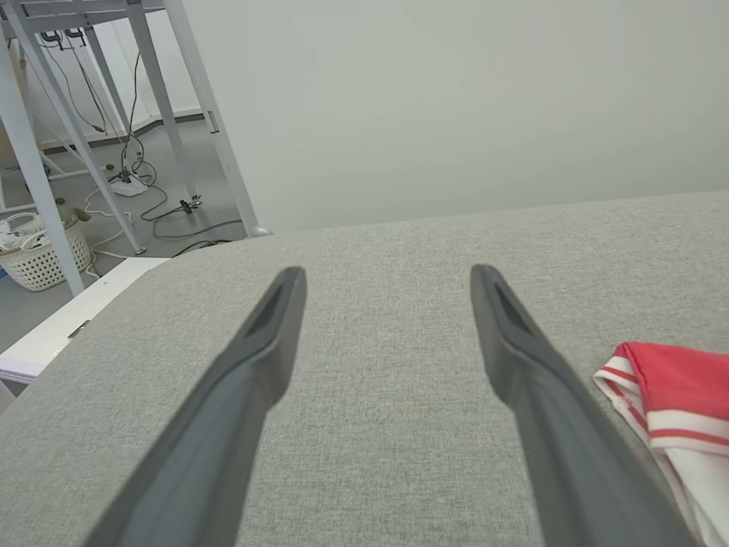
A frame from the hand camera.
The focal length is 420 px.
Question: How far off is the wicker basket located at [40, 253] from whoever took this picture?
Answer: 46.6 inches

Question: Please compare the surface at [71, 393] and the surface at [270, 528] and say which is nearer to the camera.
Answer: the surface at [270, 528]

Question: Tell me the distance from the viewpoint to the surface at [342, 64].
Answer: 22.3 inches

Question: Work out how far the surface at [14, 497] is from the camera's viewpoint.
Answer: 9.7 inches

